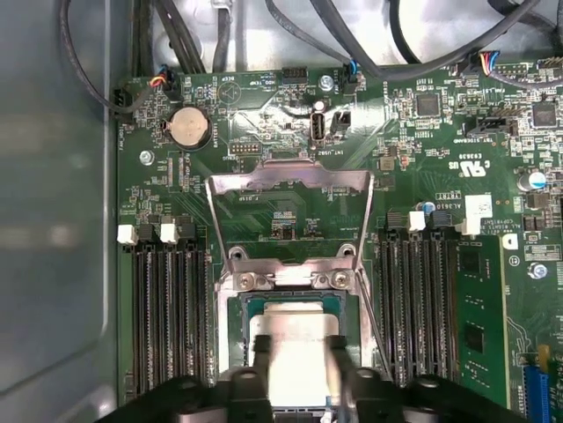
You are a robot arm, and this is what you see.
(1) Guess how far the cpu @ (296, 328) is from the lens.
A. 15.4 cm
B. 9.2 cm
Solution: A
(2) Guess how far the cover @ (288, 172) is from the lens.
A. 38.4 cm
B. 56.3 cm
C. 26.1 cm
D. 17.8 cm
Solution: D
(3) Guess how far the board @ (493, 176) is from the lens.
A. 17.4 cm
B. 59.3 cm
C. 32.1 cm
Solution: A
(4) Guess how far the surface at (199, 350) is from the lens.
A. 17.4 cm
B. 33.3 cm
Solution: A
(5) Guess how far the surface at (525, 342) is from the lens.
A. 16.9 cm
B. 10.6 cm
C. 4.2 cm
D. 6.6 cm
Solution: A
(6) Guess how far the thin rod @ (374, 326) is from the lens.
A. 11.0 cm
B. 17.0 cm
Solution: B
